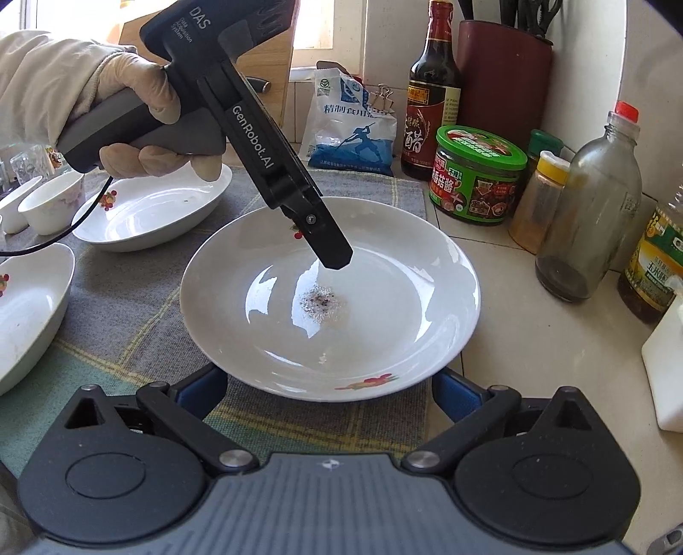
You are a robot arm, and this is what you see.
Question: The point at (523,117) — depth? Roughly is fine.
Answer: ~0.29 meters

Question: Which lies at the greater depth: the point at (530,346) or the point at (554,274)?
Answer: the point at (554,274)

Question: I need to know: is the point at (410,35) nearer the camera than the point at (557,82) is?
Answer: nope

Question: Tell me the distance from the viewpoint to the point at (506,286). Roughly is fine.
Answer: ~0.23 meters

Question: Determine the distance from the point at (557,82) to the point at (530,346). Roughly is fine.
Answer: ~0.33 meters

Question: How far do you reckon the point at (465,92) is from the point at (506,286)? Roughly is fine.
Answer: ~0.25 meters

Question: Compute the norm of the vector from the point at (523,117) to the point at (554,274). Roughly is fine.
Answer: ~0.22 meters

